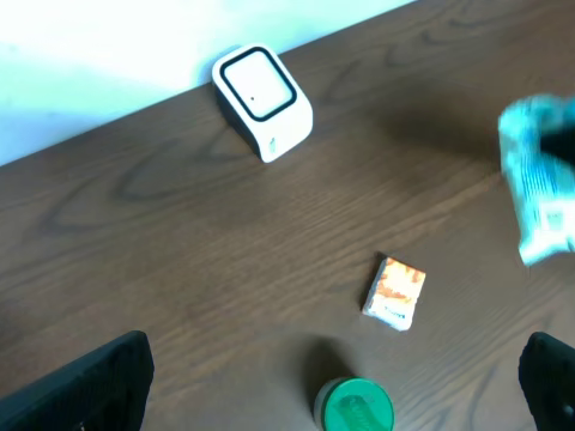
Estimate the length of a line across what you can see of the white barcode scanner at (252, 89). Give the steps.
Physical size ~ 13.8 cm
Edge pixels: (228, 54), (293, 146)
Apparent size = sqrt((293 - 228)**2 + (146 - 54)**2) = 113 px
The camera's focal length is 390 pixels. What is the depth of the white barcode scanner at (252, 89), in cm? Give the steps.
Depth = focal length * physical size / apparent size = 390 * 13.8 / 113 = 47.6 cm
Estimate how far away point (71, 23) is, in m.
0.38
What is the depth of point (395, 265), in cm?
47.0
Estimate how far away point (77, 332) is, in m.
0.42
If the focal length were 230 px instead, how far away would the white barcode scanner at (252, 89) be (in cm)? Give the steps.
Depth = focal length * physical size / apparent size = 230 * 13.8 / 113 = 28.1 cm
